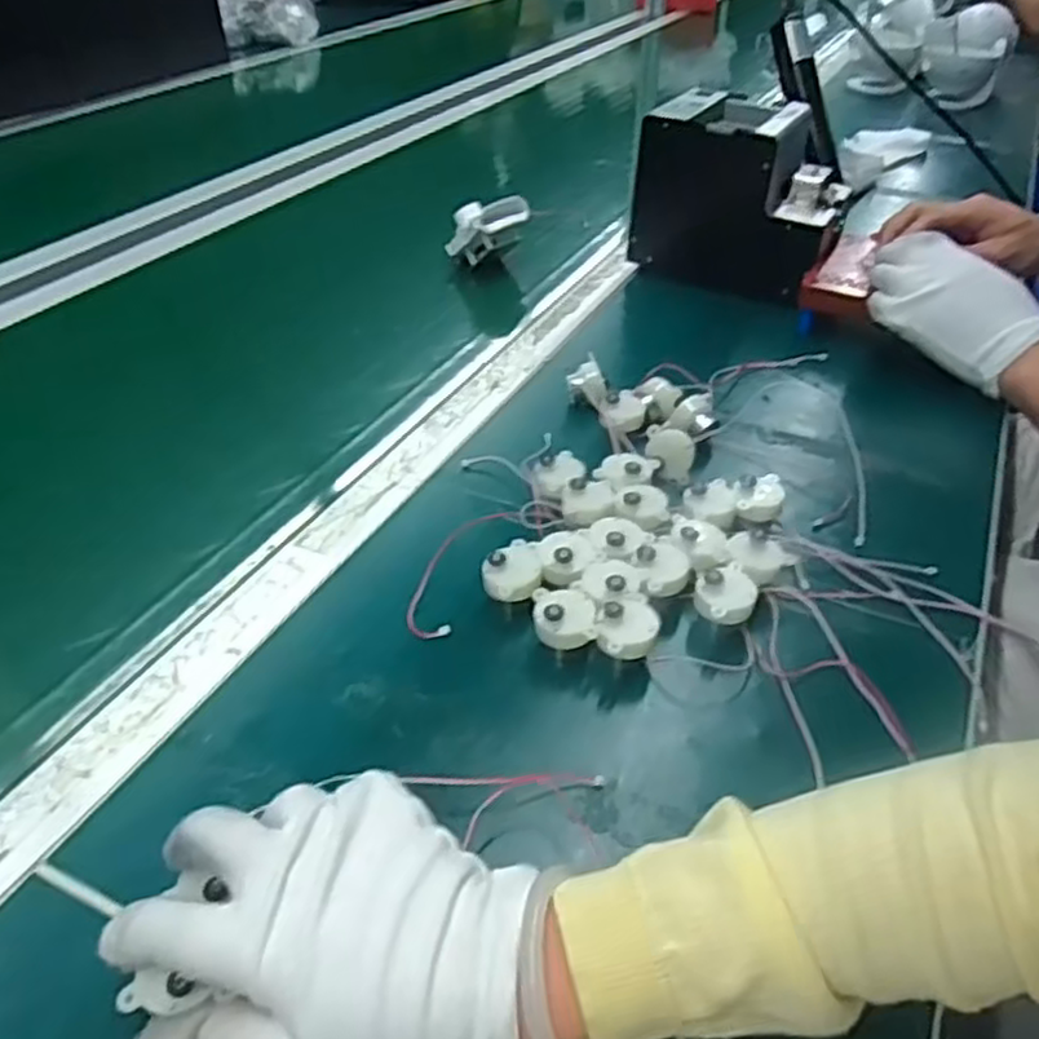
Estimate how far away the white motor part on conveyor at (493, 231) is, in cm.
86.7
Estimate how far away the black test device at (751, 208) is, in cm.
81.8
